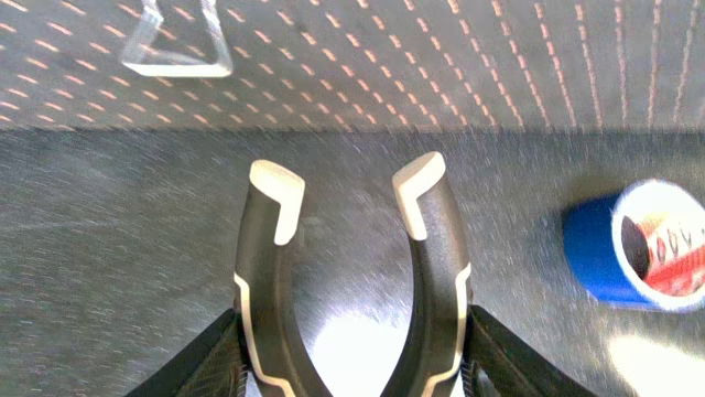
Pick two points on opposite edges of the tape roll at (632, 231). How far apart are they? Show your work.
Real size ≈ 8.9 cm
Edges: (634, 184), (634, 307)
Size in the image = 307 − 184 = 123 px
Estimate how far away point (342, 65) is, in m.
0.227
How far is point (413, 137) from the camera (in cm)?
29.6
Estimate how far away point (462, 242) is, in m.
0.086
